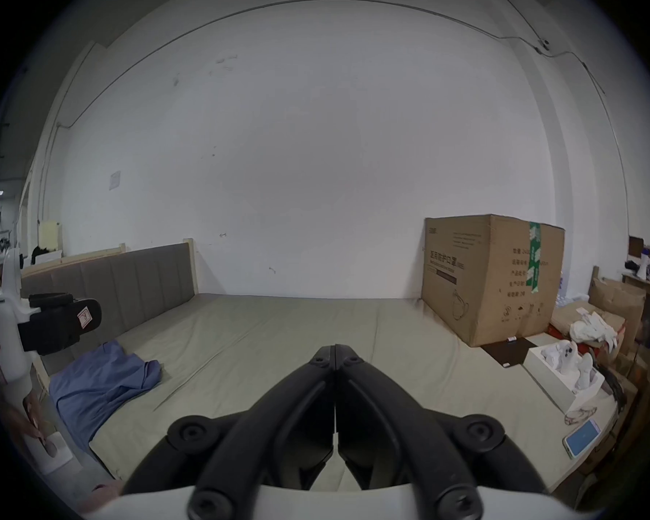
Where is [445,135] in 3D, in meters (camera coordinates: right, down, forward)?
(0.771, -0.812, 1.025)

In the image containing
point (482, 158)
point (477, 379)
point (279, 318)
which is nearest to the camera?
point (477, 379)

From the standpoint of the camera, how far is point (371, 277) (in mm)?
1205

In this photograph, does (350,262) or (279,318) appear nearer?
(279,318)

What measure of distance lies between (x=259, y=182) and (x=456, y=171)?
4.058 feet

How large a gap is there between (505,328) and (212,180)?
1.772 meters

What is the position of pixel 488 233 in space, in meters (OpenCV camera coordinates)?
(0.559, -0.094, 0.560)

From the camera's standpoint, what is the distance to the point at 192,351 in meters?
0.596

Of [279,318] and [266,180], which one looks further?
[266,180]

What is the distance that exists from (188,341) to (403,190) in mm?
1317

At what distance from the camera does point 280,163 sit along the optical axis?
1135 millimetres

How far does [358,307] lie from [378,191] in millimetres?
665

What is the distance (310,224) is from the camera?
3.874 feet

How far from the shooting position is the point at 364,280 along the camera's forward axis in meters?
1.210

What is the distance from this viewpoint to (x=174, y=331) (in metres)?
0.711

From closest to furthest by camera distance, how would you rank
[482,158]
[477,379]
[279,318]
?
[477,379]
[279,318]
[482,158]

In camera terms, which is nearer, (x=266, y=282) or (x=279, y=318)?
(x=279, y=318)

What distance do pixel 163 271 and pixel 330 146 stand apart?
3.954ft

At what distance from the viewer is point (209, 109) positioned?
43.25 inches

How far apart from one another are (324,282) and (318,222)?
0.353m

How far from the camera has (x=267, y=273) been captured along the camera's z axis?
1.243m

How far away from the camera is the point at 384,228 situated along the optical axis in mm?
1157

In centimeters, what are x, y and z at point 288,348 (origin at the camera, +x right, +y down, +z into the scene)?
(-13.2, 31.2, 67.9)
